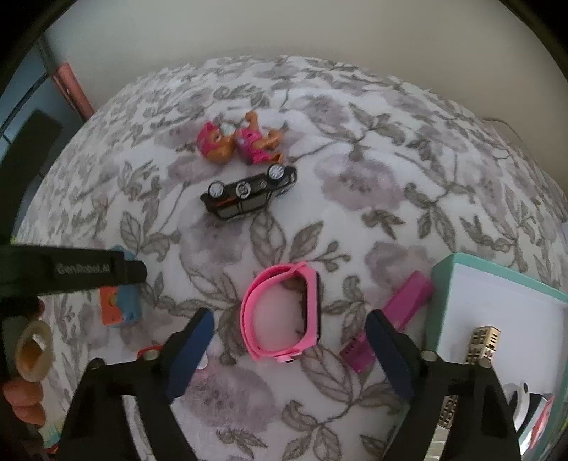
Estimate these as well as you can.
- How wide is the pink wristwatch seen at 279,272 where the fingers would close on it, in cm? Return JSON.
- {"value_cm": 4.8}
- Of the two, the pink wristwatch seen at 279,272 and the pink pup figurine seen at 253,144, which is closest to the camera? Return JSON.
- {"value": "pink wristwatch"}
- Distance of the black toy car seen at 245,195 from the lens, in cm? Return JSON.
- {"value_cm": 14.4}
